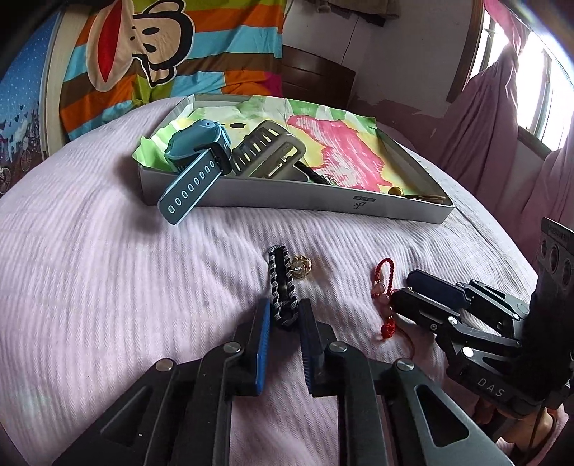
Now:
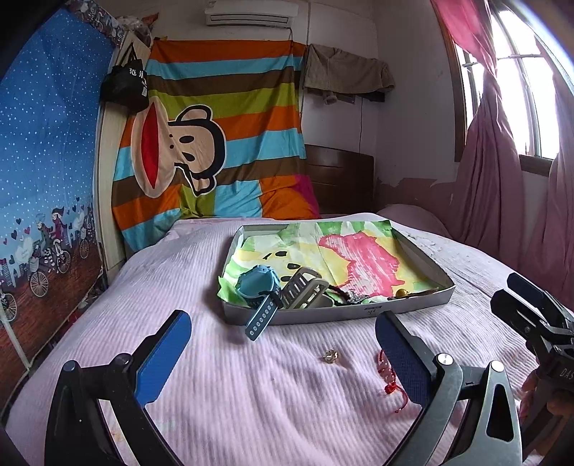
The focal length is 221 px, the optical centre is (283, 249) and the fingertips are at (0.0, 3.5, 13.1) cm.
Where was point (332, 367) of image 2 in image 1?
[302, 288]
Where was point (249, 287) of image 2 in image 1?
[184, 146]
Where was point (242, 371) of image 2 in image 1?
[152, 284]
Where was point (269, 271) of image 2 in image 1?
[217, 126]
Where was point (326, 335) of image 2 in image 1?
[294, 228]
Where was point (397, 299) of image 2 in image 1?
[396, 196]
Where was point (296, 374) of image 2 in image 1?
[242, 297]
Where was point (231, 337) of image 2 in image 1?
[143, 223]
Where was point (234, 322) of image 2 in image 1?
[153, 199]
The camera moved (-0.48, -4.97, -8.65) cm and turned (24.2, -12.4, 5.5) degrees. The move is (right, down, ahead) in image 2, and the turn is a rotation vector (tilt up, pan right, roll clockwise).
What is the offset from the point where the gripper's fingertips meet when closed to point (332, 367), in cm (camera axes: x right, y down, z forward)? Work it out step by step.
In image 1: (302, 288)
Lens distortion: too large to triangulate
Estimated depth ~ 18.9 cm
Right of the camera ~ 4.8 cm
Down from the camera ~ 11.5 cm
Offset = (right, down, depth) - fingertips = (4.8, 11.5, 18.9) - (0.0, 3.5, 13.1) = (4.8, 8.0, 5.8) cm
Is that point where the fingertips would close? no
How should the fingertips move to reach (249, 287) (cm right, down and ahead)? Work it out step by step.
In image 1: (184, 146)
Lens distortion: too large to triangulate
Estimated depth ~ 26.9 cm
Right of the camera = (x - centre x) * depth / focal length = (249 - 283) * 26.9 / 221 = -4.1 cm
Down from the camera = (y - centre y) * depth / focal length = (287 - 249) * 26.9 / 221 = 4.6 cm
Offset = (right, down, depth) - fingertips = (-4.1, 4.6, 26.9) - (0.0, 3.5, 13.1) = (-4.1, 1.1, 13.8) cm
Is that point where the fingertips would close? no
